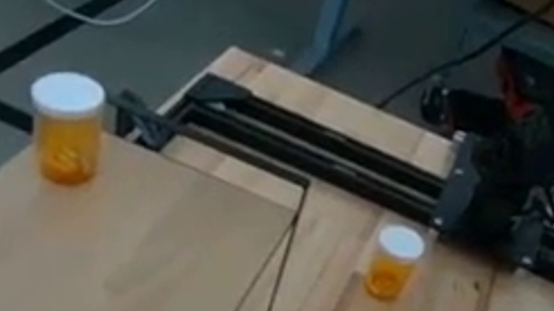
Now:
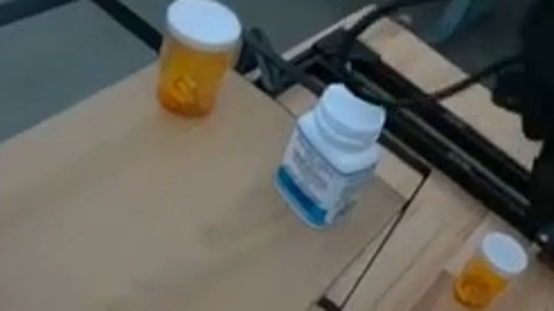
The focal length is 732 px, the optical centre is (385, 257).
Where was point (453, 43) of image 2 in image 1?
[330, 63]
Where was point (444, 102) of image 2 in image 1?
[321, 120]
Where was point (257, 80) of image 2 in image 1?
[138, 138]
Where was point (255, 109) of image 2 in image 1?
[141, 165]
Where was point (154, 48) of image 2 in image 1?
[28, 131]
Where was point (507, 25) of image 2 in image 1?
[375, 38]
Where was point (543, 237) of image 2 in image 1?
[437, 221]
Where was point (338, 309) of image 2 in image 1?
out of view
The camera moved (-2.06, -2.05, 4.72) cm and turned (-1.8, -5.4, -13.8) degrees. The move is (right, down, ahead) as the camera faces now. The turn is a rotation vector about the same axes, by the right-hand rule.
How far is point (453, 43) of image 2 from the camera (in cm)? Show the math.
Match in image 1: (330, 63)
Lens distortion: small
With the camera's turn undone = (330, 63) rotated by (1.8, 5.4, 13.8) degrees = (449, 39)
Disparity in x = 449 - 453 = -4 px, too small to triangulate
Depth by eye ≈ 247.7 cm
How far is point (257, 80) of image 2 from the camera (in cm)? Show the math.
Match in image 1: (138, 138)
Lens distortion: small
With the camera's turn undone = (138, 138) rotated by (1.8, 5.4, 13.8) degrees = (248, 71)
Disparity in x = 248 - 257 = -9 px, too small to triangulate
Depth by eye ≈ 74.9 cm
